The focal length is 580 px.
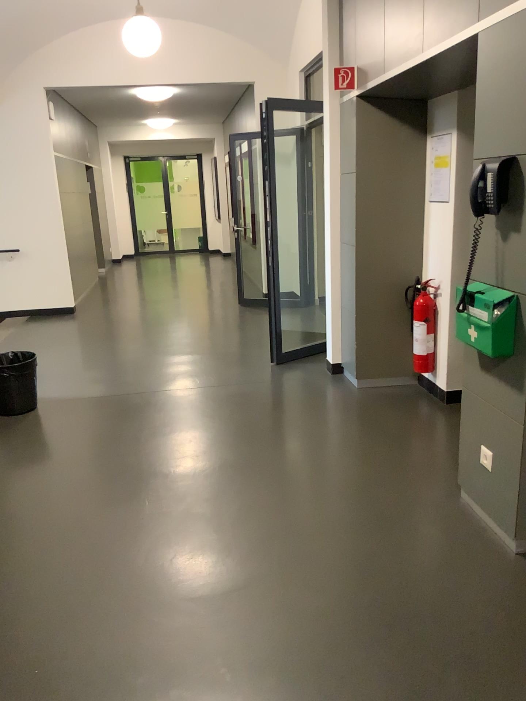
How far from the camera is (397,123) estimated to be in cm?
399

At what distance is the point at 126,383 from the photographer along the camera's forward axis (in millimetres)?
4773

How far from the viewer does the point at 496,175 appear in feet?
7.21

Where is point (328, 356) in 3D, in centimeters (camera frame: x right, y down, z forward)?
(56, 11, 491)

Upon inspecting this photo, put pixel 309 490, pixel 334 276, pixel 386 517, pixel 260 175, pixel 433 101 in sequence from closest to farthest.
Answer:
pixel 386 517, pixel 309 490, pixel 433 101, pixel 334 276, pixel 260 175

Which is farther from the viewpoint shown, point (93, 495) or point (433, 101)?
point (433, 101)

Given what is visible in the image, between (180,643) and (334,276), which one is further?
(334,276)

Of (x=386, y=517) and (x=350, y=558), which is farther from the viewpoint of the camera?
(x=386, y=517)

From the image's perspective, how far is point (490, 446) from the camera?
2484 millimetres

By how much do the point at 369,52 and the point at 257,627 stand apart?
3.21m

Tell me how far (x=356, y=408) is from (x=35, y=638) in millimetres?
2588

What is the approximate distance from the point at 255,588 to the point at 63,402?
8.61ft

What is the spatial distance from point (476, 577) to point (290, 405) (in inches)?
81.2

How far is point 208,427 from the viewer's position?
384cm

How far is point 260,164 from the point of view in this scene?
482 centimetres

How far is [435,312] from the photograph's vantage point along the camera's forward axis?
411 centimetres

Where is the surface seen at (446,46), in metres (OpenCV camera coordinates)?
(0.81, -1.31, 2.57)

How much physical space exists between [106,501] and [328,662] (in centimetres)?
148

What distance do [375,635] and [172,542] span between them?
99cm

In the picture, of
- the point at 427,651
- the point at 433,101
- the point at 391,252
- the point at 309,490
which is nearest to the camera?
the point at 427,651

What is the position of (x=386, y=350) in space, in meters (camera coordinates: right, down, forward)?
(0.94, 0.06, 4.41)

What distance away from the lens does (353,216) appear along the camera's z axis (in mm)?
4152

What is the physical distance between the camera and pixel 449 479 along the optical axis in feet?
9.92
